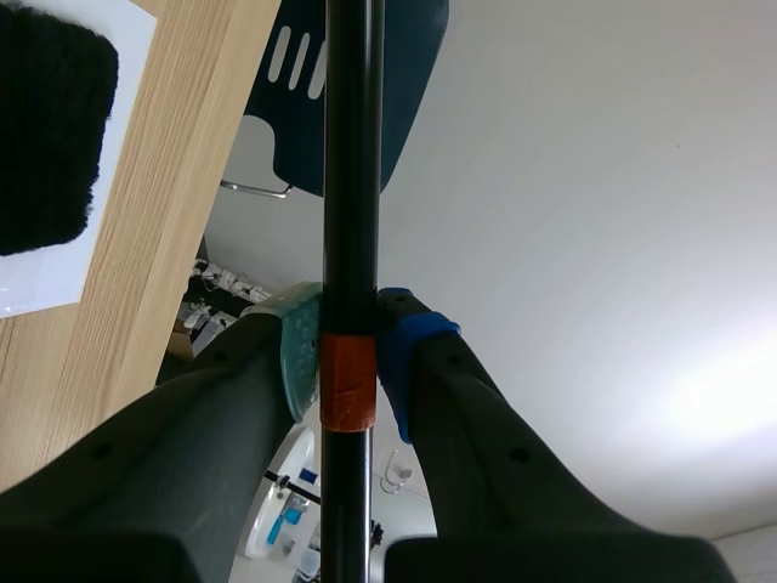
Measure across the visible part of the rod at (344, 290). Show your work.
Actual size: about 1.2 cm
Endpoints: (323, 290), (375, 291)
Size in pixels = sqrt((375 - 323)^2 + (291 - 290)^2) = 52 px
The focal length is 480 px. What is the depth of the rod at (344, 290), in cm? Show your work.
Depth = focal length * actual size / size in pixels = 480 * 1.2 / 52 = 11.1 cm
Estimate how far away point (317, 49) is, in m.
0.90
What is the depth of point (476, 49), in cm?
105.3
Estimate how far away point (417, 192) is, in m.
1.33
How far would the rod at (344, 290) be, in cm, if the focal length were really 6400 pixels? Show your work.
Depth = focal length * actual size / size in pixels = 6400 * 1.2 / 52 = 147.7 cm
